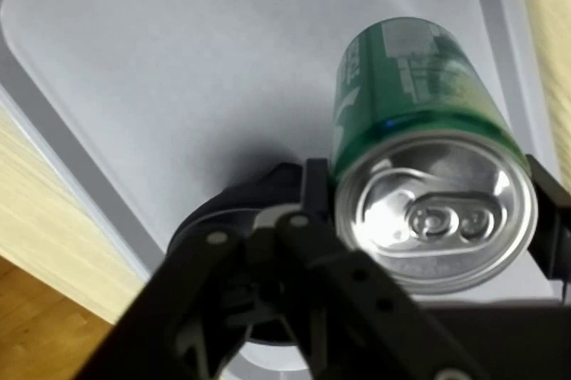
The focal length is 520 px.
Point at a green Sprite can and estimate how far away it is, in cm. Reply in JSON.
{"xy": [435, 192], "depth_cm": 13.9}
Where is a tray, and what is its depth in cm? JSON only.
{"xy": [158, 17], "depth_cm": 29.3}
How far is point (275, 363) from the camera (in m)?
0.464
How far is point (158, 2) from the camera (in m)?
0.288
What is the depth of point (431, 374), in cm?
7.0
